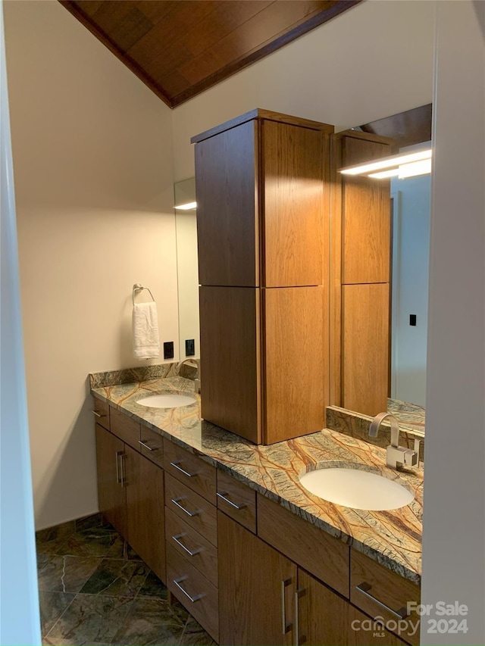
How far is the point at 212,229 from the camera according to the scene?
209 cm

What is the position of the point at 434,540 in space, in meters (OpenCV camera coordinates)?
(0.28, 0.32, 0.70)

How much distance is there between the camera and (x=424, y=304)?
175 cm

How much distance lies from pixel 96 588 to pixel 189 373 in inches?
52.6

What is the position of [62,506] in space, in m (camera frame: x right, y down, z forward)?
(-1.10, 1.12, 2.88)

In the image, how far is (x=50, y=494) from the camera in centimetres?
285

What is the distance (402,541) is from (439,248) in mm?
888

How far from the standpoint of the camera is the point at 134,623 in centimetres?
214

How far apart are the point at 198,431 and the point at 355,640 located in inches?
41.5

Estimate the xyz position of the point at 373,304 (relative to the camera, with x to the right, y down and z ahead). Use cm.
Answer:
(54, -8, 197)

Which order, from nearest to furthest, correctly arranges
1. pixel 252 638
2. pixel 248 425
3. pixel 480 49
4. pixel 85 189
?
pixel 480 49 → pixel 252 638 → pixel 248 425 → pixel 85 189

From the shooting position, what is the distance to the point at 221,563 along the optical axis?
1.81 m

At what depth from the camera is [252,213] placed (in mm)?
1851

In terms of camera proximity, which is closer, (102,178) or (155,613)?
(155,613)

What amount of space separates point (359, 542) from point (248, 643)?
2.61 feet

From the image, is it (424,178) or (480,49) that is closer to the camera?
(480,49)

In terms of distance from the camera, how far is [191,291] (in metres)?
3.12

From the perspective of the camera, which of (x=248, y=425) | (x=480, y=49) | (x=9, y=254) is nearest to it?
(x=9, y=254)

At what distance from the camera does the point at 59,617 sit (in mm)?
2184

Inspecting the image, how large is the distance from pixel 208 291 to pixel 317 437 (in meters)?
0.81

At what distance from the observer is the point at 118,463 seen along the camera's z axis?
8.73 feet

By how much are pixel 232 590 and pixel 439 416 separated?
1.42 metres

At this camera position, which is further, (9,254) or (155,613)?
(155,613)
